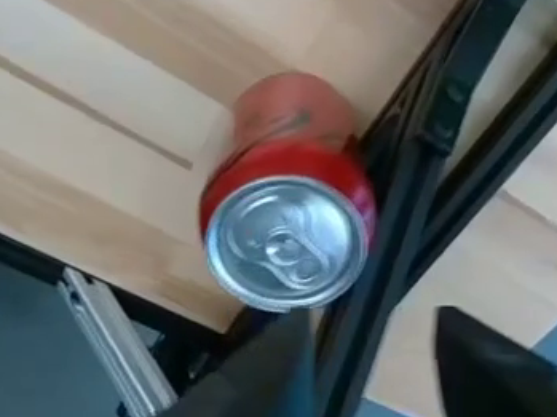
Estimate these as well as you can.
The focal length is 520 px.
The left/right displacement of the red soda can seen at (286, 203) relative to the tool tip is 2.3 centimeters to the left.
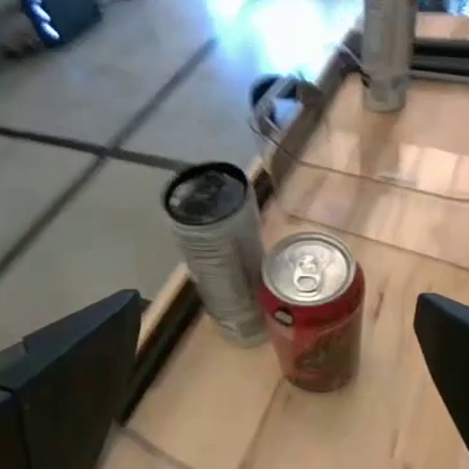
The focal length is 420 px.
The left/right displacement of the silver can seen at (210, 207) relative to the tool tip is 3.0 centimeters to the left.
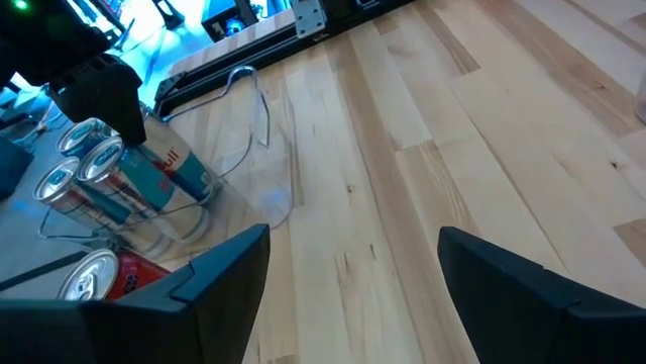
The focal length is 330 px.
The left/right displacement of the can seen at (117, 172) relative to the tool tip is 20.3 centimeters to the left.
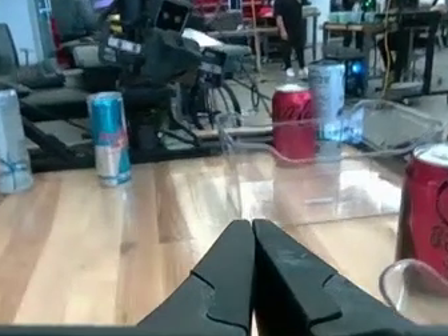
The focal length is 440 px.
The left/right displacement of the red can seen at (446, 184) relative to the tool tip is 17.2 centimeters to the right.
